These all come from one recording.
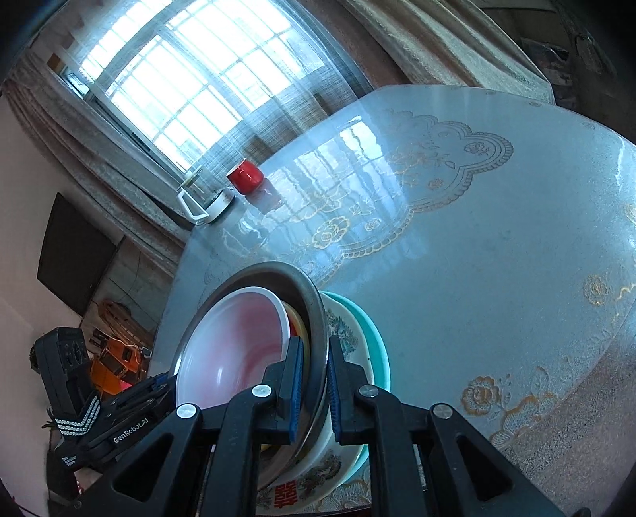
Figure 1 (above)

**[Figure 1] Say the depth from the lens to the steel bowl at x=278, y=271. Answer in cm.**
15.9 centimetres

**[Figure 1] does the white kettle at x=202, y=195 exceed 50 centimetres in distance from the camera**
yes

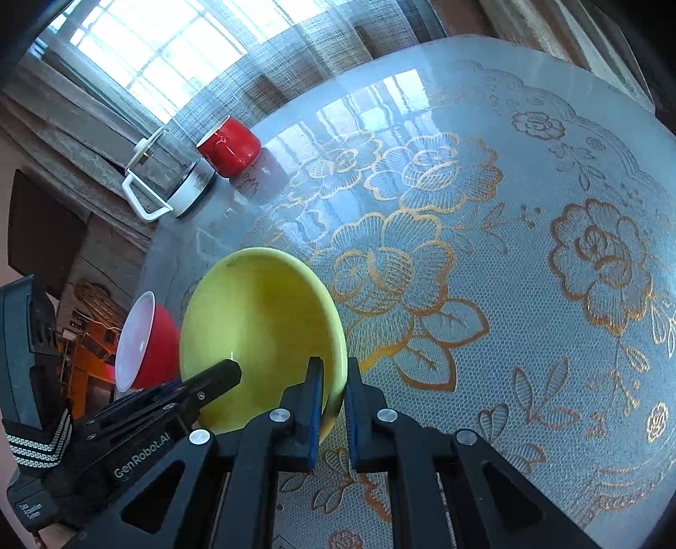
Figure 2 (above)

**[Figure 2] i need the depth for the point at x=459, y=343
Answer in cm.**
12.1 centimetres

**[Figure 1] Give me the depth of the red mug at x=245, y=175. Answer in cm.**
62.4 centimetres

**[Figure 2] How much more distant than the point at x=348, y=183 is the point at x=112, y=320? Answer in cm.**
113.4 centimetres

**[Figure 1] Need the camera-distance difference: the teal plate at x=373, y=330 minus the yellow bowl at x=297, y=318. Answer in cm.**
3.5 centimetres

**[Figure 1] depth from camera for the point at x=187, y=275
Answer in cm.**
59.2 centimetres

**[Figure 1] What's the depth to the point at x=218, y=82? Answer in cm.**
88.6 centimetres

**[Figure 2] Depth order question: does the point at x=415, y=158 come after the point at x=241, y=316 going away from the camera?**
yes

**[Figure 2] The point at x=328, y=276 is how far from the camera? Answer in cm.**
18.4 centimetres

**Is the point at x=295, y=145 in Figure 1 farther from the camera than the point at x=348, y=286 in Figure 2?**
yes

